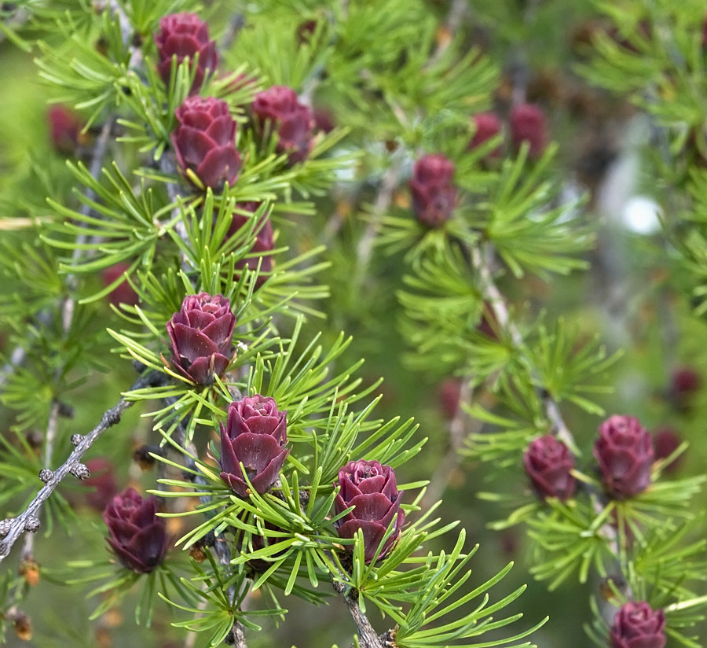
At what distance from the camera does the conifer twig @ 543,395 appear in centimetres?
23.1 cm
